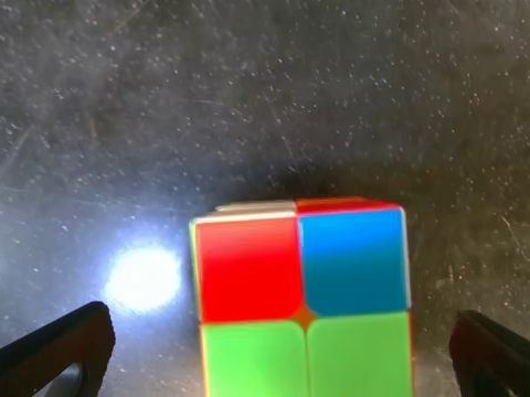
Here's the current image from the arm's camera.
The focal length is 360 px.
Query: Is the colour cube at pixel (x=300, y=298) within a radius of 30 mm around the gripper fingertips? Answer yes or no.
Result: yes
